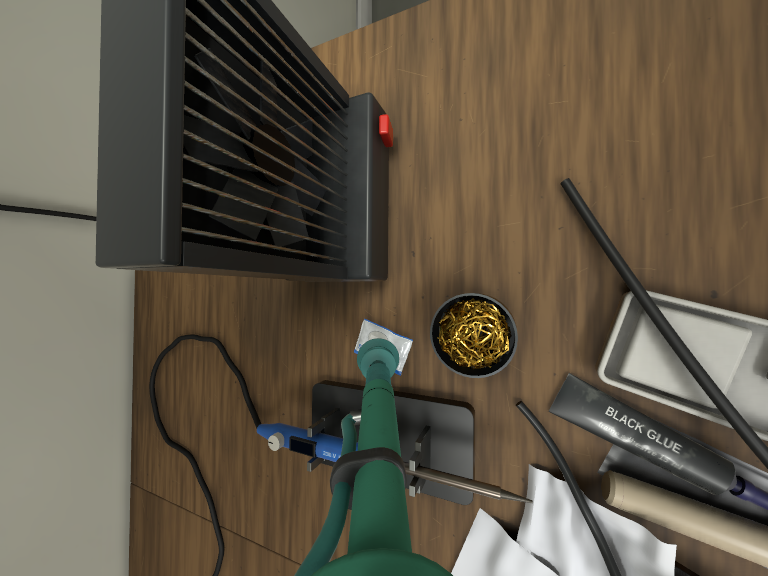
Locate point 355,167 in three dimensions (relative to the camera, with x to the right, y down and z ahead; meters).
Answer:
(-0.023, -0.097, 0.233)

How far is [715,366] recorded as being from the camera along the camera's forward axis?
16.7cm

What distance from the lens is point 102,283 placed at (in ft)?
1.297

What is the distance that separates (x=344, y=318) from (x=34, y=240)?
38.4 cm

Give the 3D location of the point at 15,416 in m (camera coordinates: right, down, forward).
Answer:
(-0.414, 0.144, 0.326)

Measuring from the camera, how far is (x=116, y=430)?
1.345ft

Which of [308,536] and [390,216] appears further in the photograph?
[308,536]

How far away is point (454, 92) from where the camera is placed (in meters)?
0.242

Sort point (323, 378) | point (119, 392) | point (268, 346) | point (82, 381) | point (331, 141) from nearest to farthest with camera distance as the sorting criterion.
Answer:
point (331, 141) < point (323, 378) < point (268, 346) < point (82, 381) < point (119, 392)

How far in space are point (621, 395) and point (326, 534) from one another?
20.6 cm

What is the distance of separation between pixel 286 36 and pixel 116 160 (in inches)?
4.69

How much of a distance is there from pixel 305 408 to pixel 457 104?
0.315 metres

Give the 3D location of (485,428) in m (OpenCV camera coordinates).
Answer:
(0.080, 0.110, 0.228)

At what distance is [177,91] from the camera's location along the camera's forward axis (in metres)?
0.115

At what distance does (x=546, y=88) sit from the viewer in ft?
0.704

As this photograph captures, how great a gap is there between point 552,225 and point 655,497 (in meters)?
0.178

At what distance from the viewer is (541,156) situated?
21.5 cm

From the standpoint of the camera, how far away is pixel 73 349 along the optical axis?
14.54 inches

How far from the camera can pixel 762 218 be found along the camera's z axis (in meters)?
0.169

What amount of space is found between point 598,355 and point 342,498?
0.192m

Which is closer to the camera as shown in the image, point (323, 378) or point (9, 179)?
point (323, 378)

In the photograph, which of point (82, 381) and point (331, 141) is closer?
point (331, 141)

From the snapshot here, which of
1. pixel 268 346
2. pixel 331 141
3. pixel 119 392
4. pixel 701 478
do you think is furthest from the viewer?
pixel 119 392
